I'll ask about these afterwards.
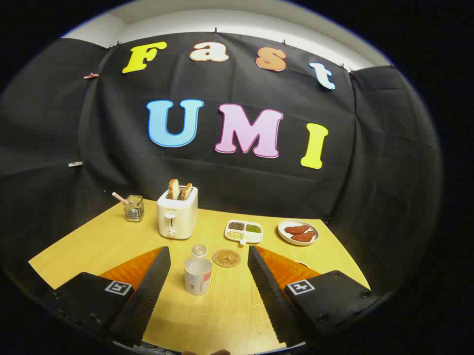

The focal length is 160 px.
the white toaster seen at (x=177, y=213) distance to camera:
48 centimetres
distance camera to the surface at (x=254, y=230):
64 centimetres
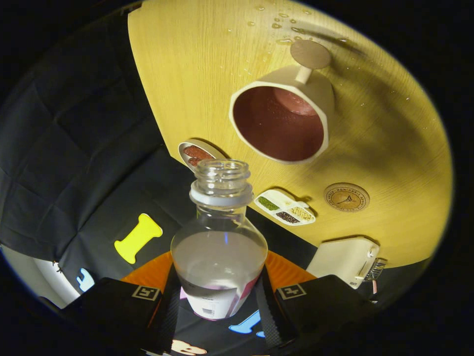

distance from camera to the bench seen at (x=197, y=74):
21 centimetres
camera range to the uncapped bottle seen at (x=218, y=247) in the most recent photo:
8 centimetres
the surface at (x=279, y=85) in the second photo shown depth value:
8 centimetres
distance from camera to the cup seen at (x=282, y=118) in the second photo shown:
17 centimetres
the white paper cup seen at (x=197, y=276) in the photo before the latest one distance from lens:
25 centimetres
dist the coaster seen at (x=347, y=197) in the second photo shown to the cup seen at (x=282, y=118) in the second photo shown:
21 centimetres
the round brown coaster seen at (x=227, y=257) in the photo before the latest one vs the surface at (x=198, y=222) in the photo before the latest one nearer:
The round brown coaster seen at (x=227, y=257) in the photo before the latest one
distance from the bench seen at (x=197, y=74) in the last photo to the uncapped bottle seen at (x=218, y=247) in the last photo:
28 centimetres
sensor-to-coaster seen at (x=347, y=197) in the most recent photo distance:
25 centimetres
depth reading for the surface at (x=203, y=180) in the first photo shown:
86 centimetres
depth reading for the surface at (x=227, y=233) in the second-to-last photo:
59 centimetres
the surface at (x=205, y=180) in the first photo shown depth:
86 centimetres
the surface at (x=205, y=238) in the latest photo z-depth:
8 centimetres
